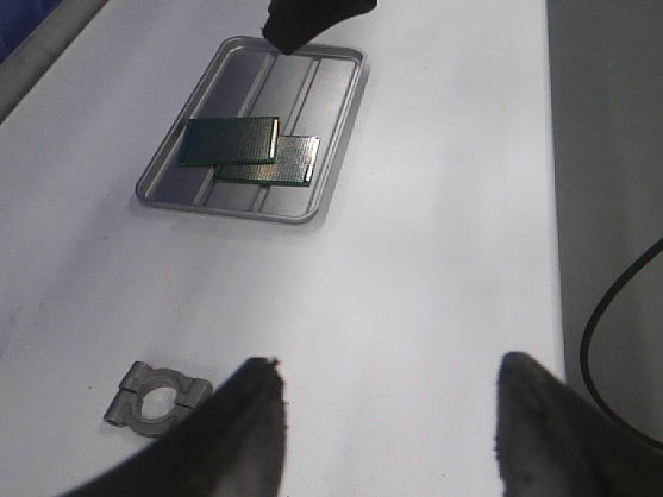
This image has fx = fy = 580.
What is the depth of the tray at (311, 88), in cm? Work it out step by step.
True size ≈ 15.2 cm
Opposite edges: (177, 117), (347, 139)
Apparent size = sqrt((347 - 177)^2 + (139 - 117)^2) = 171 px
Distance from the camera = focal length * true size / apparent size = 580 * 15.2 / 171 = 51.6 cm
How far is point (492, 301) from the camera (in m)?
0.400
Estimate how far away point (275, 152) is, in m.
0.496
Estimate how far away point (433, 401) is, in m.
0.355
